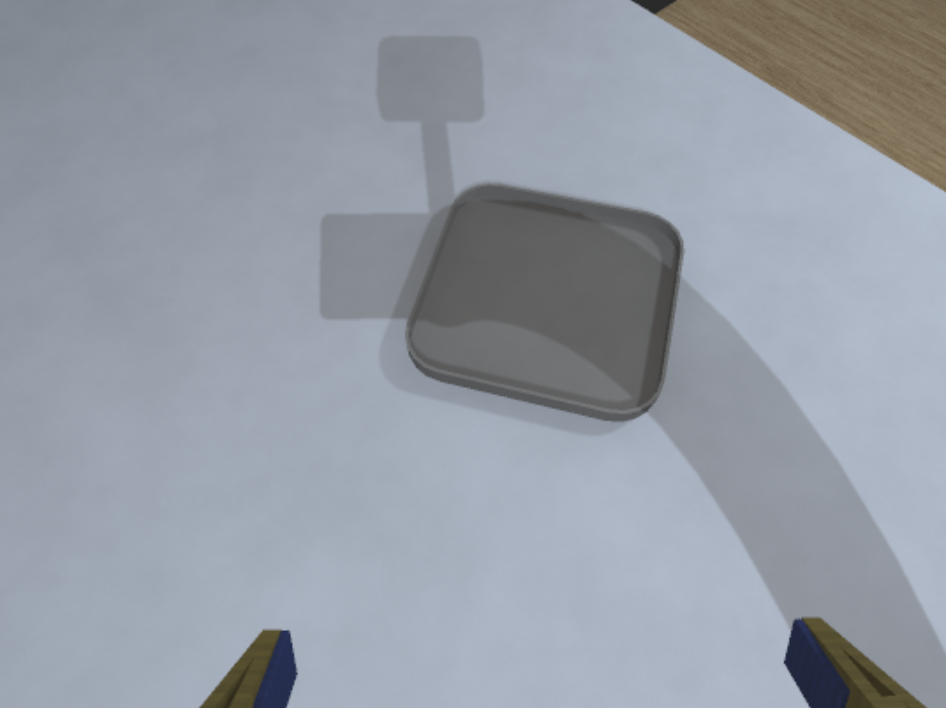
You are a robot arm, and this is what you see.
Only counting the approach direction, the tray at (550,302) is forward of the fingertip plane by 12.6 in.
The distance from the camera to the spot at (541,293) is 16.3 in.
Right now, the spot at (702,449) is 11.4 in from the gripper tips.
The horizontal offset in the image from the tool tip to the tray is 1.6 in right.
